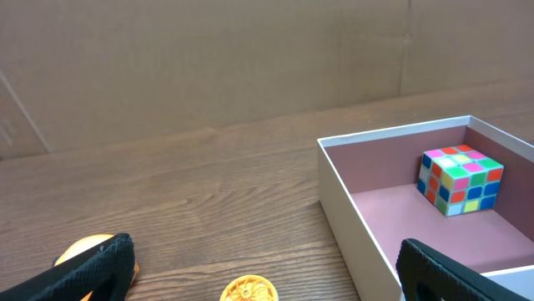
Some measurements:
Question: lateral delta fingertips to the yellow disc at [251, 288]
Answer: left by 1.4 cm

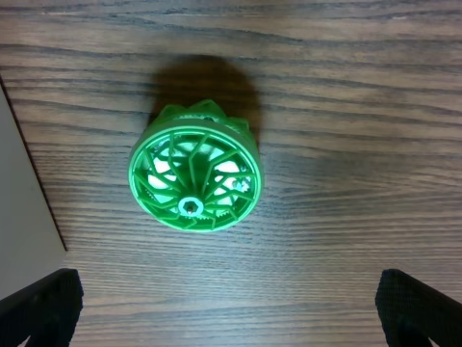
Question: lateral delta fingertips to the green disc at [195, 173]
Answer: left by 1.0 cm

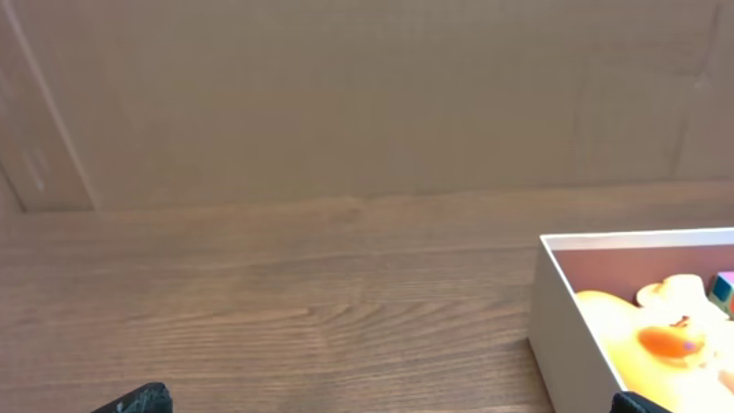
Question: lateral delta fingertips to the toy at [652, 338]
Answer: right by 14.6 cm

